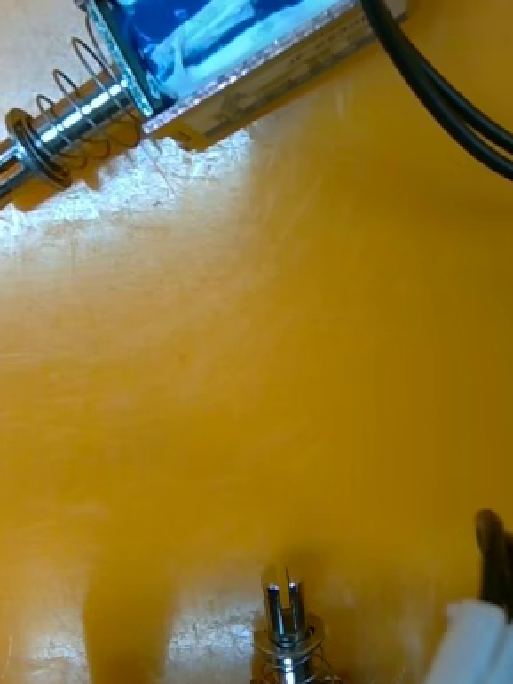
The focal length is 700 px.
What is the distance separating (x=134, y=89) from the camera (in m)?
0.070

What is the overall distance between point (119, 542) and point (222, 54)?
2.61 inches

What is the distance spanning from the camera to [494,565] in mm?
95

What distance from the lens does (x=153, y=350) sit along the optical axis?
0.091 meters

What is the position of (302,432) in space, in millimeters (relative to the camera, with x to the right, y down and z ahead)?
(6, 12, 93)

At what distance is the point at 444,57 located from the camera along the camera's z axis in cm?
7.9

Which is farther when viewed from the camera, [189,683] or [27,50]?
[189,683]

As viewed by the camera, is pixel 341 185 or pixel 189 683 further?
pixel 189 683

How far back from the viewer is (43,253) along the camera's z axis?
0.089 m

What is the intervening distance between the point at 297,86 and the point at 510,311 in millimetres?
37

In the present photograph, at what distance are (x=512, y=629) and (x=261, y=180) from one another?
0.068m

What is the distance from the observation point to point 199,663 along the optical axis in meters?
0.104

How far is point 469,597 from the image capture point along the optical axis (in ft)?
0.319

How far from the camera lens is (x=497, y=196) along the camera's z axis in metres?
0.083

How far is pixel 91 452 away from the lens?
0.315 ft

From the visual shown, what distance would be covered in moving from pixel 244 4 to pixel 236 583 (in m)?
0.074

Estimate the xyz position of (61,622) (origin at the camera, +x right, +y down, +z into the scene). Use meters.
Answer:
(-0.030, 0.043, 0.104)

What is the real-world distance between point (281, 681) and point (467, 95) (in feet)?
0.258

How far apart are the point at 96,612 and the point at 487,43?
0.092m

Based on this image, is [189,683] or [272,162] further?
[189,683]

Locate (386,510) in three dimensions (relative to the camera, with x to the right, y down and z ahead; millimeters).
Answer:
(18, 23, 95)
